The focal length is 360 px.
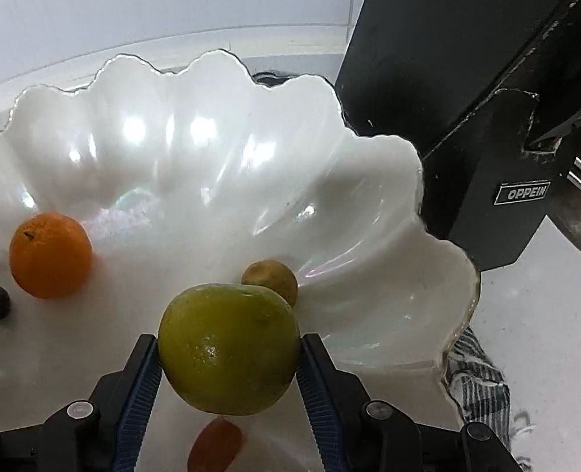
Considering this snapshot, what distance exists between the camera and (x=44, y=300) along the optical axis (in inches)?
6.18

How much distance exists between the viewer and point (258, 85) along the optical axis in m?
0.188

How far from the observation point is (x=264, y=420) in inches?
5.33

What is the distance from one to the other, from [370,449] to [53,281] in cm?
15.7

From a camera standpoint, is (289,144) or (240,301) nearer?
(240,301)

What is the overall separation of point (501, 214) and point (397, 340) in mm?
87

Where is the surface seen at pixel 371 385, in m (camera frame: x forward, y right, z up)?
(0.126, 0.033, -0.056)

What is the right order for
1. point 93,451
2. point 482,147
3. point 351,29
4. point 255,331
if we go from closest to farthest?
point 93,451
point 255,331
point 482,147
point 351,29

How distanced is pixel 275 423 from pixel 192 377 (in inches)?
2.21

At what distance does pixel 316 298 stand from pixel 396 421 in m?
0.092

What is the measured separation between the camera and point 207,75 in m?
0.190

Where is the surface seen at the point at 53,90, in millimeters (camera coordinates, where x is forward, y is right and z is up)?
(173, -143, 94)

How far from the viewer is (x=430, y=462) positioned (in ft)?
0.220

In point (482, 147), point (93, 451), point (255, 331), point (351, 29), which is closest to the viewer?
point (93, 451)

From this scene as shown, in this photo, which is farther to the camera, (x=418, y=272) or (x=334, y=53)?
(x=334, y=53)

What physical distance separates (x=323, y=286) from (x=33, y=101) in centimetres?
20.3

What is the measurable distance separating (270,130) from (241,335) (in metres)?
0.124

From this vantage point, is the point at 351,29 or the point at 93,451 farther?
the point at 351,29

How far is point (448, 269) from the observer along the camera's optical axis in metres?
0.125

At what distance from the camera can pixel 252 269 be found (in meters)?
0.162

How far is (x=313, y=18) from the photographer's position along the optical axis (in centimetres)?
24.0

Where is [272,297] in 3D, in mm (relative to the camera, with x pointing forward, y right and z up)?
(112, -5, -20)

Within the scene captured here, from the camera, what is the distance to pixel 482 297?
7.56 inches
